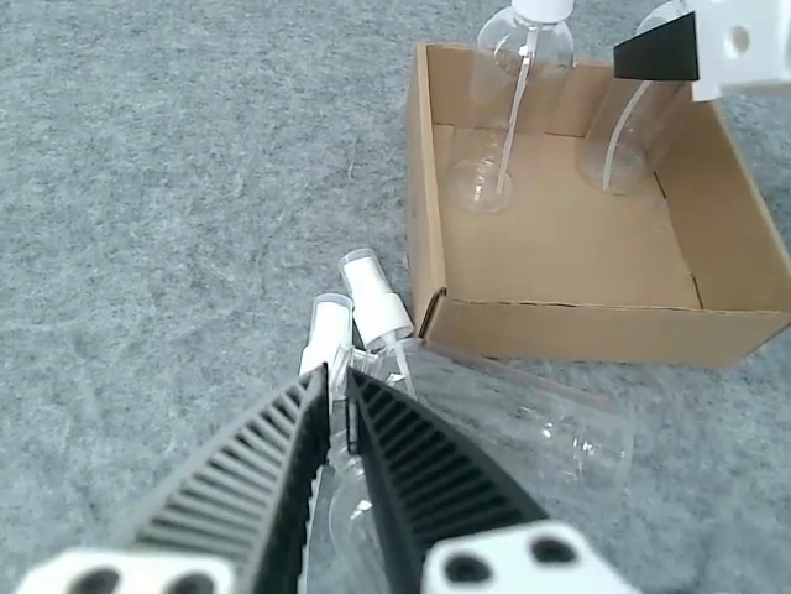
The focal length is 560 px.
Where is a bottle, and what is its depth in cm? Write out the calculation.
Location: (638, 120)
Endpoints: (597, 112), (668, 148)
Apparent span = √((668 - 597)² + (148 - 112)²) = 80 px
Physical span ≈ 5.0 cm
Depth = focal length × physical span / apparent span = 560 × 5.0 / 80 = 35.0 cm
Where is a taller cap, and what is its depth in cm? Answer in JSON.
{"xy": [383, 321], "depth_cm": 28.2}
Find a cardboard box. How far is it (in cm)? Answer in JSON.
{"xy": [665, 272], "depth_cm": 33.7}
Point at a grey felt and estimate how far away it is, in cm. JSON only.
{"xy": [202, 149], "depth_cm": 35.2}
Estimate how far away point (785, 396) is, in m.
0.284
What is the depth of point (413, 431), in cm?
11.3
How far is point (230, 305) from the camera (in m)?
0.297
